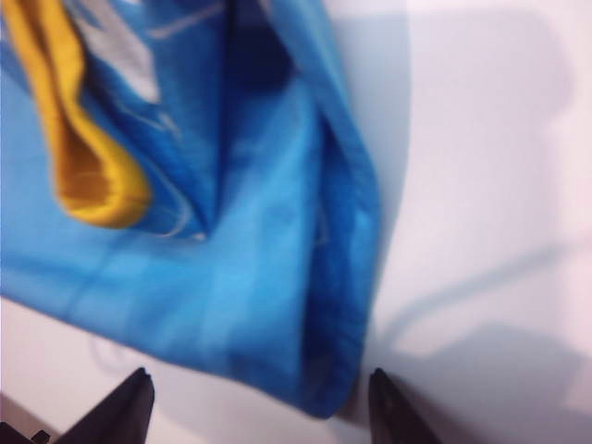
Please state the horizontal and vertical adjustment that aligns the gripper's axis with the cloth seen at (233, 110).
left 0.5 inches, up 1.8 inches

What's the approach distance from the fingertips to the cloth seen at (233, 110)?
2.3 inches

